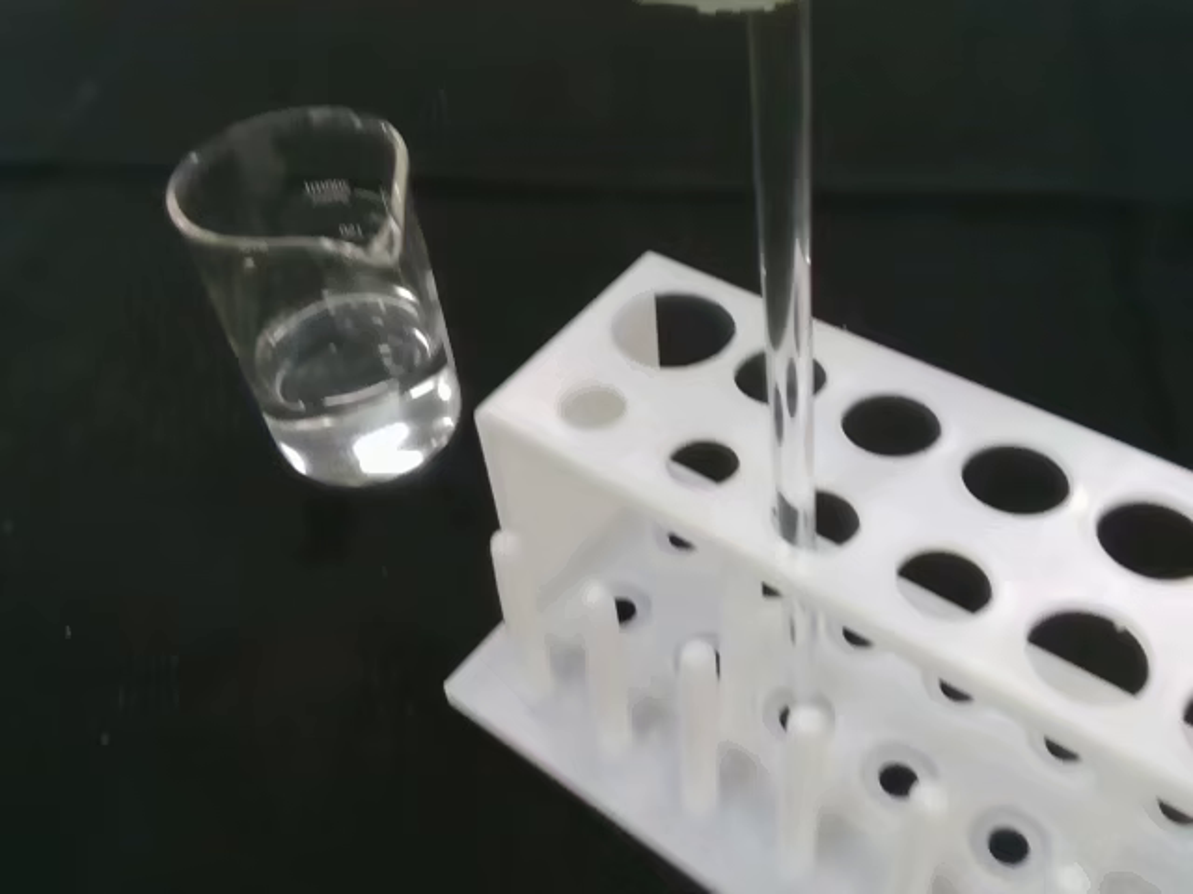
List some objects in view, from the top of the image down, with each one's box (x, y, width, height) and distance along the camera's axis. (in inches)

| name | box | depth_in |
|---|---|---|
| glass beaker | [166, 108, 294, 378] | 14.4 |
| white test tube rack | [447, 255, 746, 639] | 8.3 |

